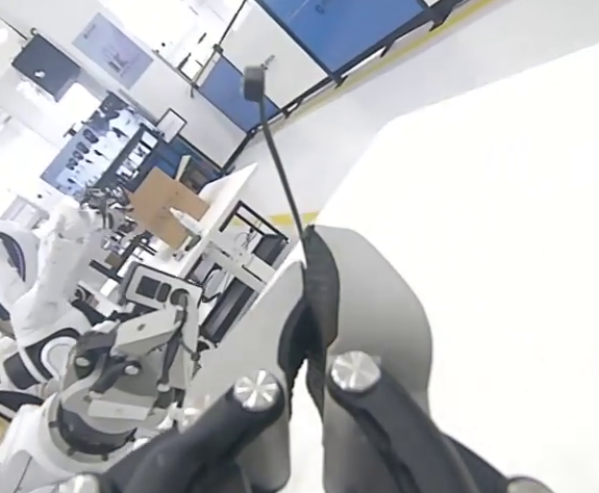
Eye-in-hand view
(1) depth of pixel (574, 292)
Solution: 289 millimeters
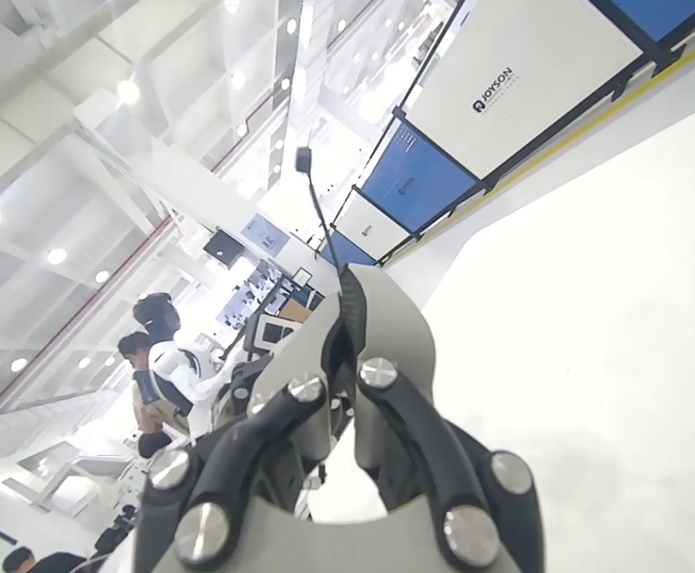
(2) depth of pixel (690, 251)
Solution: 253 millimeters
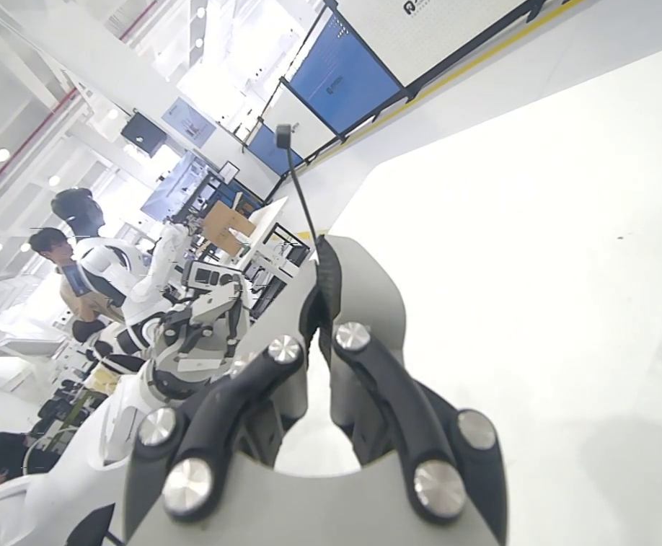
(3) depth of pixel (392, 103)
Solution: 3211 millimeters
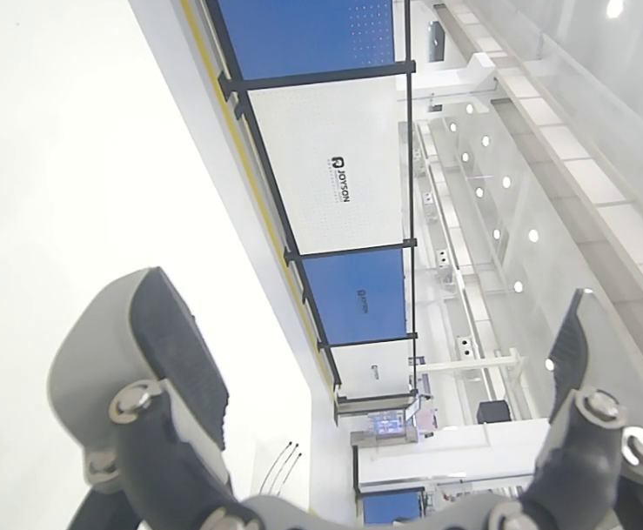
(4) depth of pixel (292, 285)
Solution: 2863 millimeters
